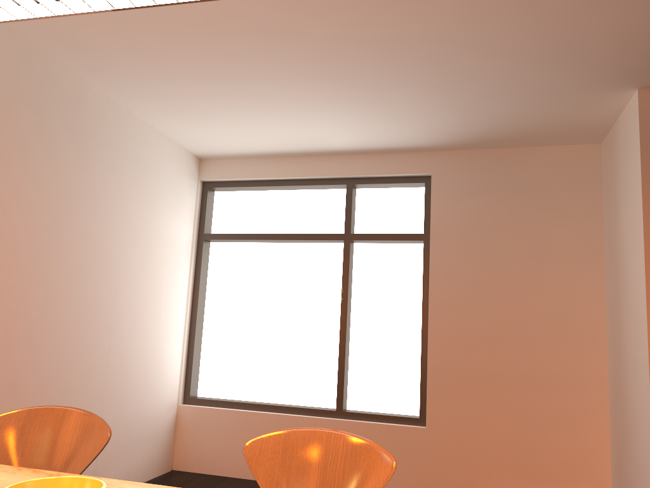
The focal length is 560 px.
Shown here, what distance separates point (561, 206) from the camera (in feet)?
15.4

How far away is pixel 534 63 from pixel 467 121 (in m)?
0.97

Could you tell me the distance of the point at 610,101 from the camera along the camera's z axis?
390 cm

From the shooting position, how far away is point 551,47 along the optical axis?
128 inches

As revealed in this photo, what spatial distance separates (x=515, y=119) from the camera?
4.28 m

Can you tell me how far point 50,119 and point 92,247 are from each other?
3.09 ft

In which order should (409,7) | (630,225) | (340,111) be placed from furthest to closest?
(340,111)
(630,225)
(409,7)

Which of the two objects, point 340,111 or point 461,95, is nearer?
point 461,95

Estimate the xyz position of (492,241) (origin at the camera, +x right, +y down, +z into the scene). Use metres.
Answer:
(1.43, -0.02, 4.81)

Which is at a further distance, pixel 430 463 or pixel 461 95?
pixel 430 463

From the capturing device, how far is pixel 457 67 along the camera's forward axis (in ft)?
11.6

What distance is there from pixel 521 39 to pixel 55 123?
2951mm

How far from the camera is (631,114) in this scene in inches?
151

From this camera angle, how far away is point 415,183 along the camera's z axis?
5.17 meters

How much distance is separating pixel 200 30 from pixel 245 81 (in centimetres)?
66

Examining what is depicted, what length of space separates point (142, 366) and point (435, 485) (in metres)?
2.62

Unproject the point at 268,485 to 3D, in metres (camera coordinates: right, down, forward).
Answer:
(-0.15, 0.65, 1.51)

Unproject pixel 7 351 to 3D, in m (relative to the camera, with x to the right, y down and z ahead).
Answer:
(-1.88, 0.64, 3.34)

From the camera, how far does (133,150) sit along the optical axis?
15.0 ft

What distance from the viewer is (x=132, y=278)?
458 centimetres

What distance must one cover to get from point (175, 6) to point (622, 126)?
3145 mm

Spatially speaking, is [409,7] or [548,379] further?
[548,379]

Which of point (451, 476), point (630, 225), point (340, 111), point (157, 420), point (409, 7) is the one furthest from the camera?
point (157, 420)
